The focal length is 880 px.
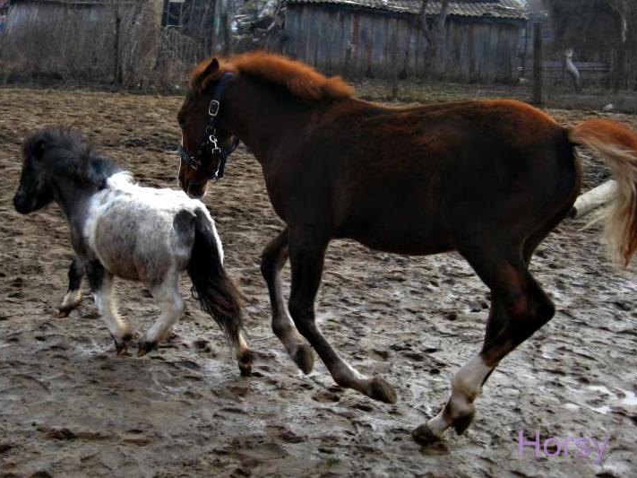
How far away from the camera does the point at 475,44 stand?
2735cm

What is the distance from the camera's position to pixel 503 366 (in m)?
5.07

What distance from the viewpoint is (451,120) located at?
421 cm

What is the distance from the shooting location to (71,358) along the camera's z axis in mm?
4881

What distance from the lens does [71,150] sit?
17.8ft

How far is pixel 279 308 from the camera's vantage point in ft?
15.5

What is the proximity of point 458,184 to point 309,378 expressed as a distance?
1.43m

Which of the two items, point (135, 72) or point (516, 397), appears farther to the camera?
point (135, 72)

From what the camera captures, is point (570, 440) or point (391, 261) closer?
point (570, 440)

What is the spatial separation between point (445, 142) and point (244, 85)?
1.39 metres

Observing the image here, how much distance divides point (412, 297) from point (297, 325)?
200 cm

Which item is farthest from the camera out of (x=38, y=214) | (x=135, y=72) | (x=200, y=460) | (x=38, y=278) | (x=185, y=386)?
(x=135, y=72)

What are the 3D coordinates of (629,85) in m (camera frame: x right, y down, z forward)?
(8.27, -4.08, 23.41)

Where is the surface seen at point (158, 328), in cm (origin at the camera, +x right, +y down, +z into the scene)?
(-86, 48, 474)

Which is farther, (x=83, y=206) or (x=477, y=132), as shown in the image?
(x=83, y=206)

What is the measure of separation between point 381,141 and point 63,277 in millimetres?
2936

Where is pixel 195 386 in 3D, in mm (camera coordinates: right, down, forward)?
(-636, 766, 4590)

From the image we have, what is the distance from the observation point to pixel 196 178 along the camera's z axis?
5.24m

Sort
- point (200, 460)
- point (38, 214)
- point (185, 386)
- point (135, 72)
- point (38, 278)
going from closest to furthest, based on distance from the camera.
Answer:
point (200, 460)
point (185, 386)
point (38, 278)
point (38, 214)
point (135, 72)

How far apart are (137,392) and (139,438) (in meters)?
0.59

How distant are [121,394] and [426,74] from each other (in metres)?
22.0

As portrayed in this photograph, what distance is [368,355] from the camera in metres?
5.14

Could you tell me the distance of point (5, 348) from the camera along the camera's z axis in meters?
4.95
